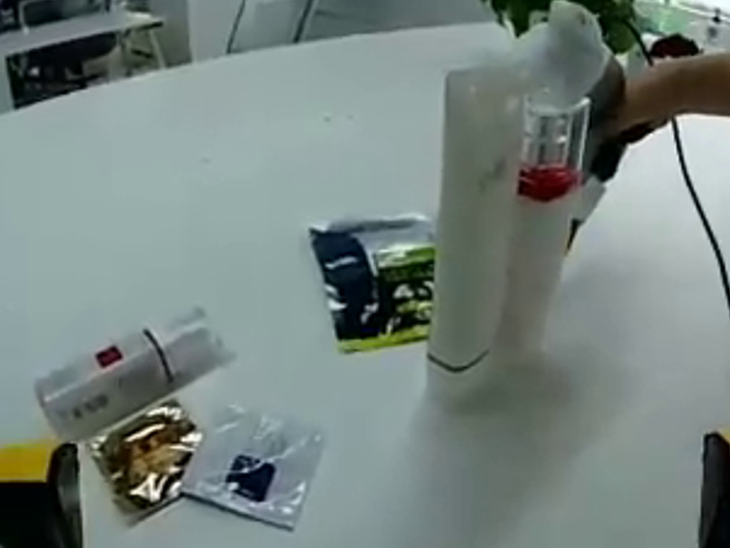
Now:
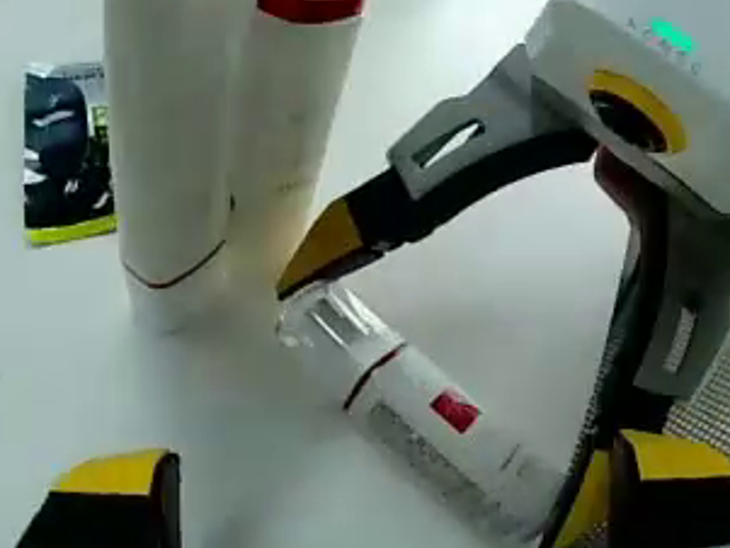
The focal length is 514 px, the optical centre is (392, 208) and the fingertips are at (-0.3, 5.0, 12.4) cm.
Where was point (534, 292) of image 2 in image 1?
[703, 359]
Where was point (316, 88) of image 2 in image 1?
[553, 240]
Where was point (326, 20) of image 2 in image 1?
[556, 197]
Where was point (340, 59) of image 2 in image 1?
[567, 218]
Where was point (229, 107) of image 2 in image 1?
[503, 260]
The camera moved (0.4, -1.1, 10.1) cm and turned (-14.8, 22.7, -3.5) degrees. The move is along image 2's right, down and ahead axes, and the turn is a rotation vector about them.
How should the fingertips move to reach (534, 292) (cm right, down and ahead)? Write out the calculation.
Same point in image 1: (703, 359)
Lens distortion: too large to triangulate
Estimated depth ≈ 26.4 cm
Right of the camera ≈ 7.6 cm
Down from the camera ≈ 4.5 cm
Offset = (right, down, depth) − fingertips = (7.6, 4.5, 26.4) − (-0.3, 5.0, 12.4) = (7.9, -0.5, 14.0) cm
Between the fingers? no
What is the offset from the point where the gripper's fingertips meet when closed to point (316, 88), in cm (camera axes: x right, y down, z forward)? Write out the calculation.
Same point in image 1: (553, 240)
Lens distortion: too large to triangulate
Estimated depth ≈ 16.6 cm
Right of the camera = (x − centre x) × depth ÷ focal length = (316 − 392) × 16.6 ÷ 514 = -2.5 cm
Down from the camera = (y − centre y) × depth ÷ focal length = (88 − 208) × 16.6 ÷ 514 = -3.9 cm
Offset = (right, down, depth) − fingertips = (-2.5, -3.9, 16.6) − (-0.3, 5.0, 12.4) = (-2.2, -8.9, 4.2) cm
Between the fingers? no
